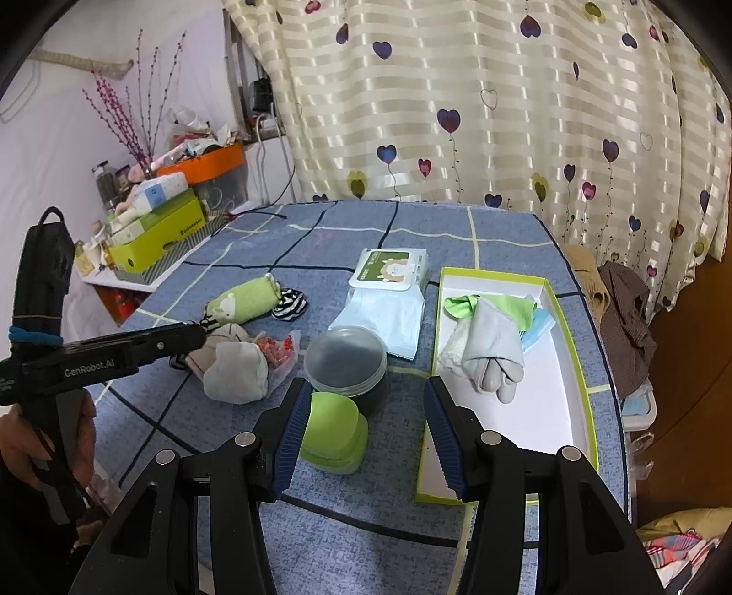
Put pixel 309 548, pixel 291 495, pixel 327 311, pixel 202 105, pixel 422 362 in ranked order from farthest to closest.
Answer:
1. pixel 202 105
2. pixel 327 311
3. pixel 422 362
4. pixel 291 495
5. pixel 309 548

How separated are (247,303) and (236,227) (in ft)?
1.301

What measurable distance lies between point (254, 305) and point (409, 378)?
21.5cm

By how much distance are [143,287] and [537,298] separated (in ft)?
2.608

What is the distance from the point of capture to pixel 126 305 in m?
0.838

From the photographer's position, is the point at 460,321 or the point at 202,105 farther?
the point at 202,105

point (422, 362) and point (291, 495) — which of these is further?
point (422, 362)

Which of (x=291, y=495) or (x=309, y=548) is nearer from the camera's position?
(x=309, y=548)

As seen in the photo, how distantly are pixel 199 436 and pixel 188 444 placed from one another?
1.6cm

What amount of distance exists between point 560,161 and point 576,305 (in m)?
0.421

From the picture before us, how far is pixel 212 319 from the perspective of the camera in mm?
336

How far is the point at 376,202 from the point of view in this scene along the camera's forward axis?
64.1 centimetres

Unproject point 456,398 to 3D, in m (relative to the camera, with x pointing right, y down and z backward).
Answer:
(0.088, 0.084, -0.249)

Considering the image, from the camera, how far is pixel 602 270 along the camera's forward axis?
0.625m

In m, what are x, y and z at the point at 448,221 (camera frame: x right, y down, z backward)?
(0.171, -0.183, -0.540)

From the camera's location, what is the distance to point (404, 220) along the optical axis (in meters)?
0.555

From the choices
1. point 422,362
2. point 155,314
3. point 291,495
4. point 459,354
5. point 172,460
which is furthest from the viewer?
point 155,314

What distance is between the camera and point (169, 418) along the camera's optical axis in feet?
0.827

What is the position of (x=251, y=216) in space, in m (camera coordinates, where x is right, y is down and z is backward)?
(-0.306, -0.256, -0.686)

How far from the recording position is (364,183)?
65.1 cm

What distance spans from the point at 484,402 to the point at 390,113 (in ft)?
2.051

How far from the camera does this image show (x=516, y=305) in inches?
10.72

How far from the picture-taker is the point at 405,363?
0.951 feet
